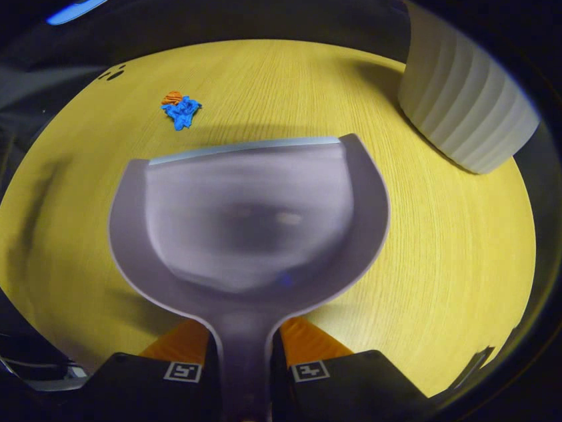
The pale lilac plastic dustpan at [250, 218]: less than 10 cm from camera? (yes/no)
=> No.
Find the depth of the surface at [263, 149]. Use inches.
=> 6.9 in.
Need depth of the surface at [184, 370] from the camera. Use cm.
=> 5.3 cm.
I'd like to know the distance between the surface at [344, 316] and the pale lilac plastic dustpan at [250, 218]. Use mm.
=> 108 mm.
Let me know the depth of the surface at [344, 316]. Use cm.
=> 13.1 cm.
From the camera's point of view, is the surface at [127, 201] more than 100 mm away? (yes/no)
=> Yes.
